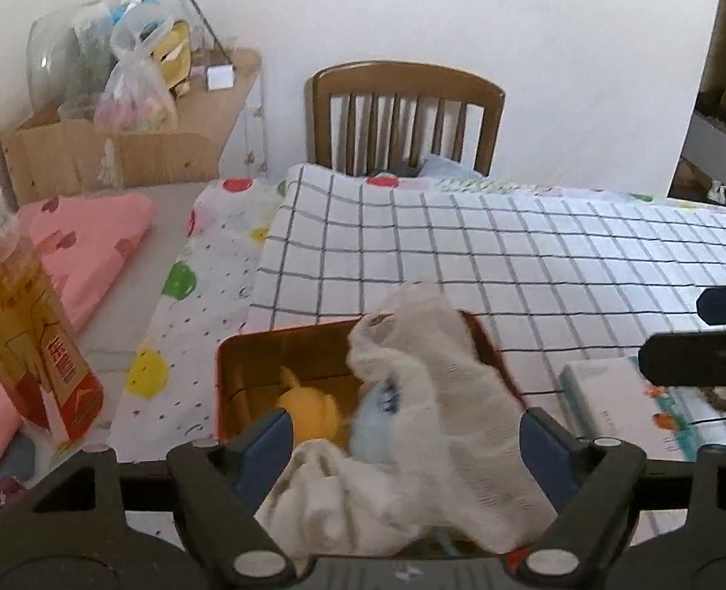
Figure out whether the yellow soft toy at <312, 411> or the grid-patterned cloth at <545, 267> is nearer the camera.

The yellow soft toy.

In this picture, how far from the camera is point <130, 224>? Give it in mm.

Approx. 499 millimeters.

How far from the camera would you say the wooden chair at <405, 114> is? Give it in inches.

Approx. 46.4 inches.

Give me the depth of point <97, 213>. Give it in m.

Approx. 0.512 meters.

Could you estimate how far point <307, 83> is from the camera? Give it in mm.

Approx. 1153 millimeters.

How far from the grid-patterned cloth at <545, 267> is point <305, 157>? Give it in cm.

Approx. 91.4 centimeters.

